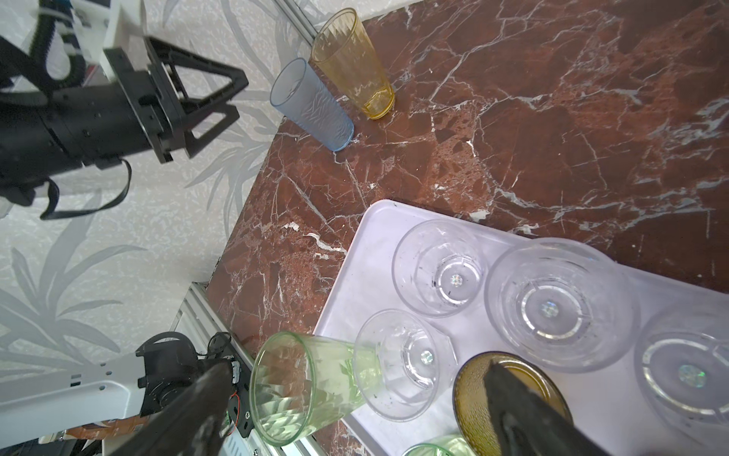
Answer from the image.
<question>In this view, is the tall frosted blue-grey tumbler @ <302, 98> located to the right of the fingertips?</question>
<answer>no</answer>
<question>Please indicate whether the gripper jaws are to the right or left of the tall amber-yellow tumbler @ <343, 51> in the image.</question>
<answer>right</answer>
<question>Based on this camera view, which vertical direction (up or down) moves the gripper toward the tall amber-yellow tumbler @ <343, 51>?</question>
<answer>up</answer>
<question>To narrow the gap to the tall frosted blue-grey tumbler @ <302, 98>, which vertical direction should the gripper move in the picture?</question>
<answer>up</answer>
